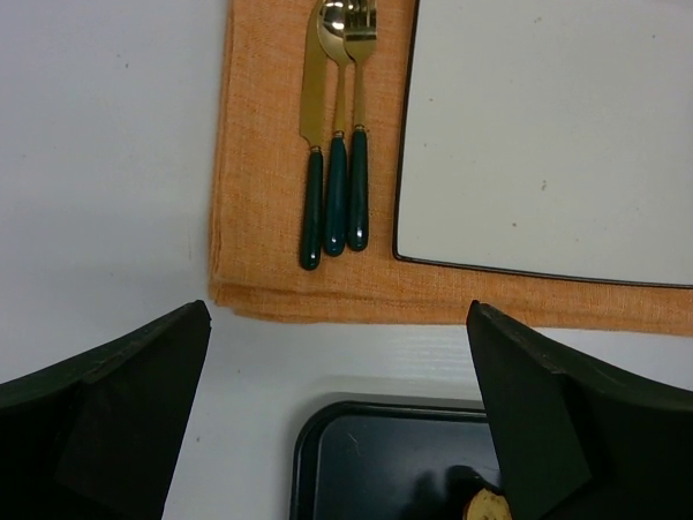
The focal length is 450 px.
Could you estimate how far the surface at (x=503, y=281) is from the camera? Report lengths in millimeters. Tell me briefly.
Approximately 308 millimeters.
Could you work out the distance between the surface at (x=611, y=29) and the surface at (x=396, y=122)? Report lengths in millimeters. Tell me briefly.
167 millimeters
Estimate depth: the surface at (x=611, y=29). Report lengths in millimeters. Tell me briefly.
Approximately 311 millimeters.
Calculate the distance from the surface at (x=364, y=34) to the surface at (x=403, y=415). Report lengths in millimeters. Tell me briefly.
Best guess: 271 millimeters.
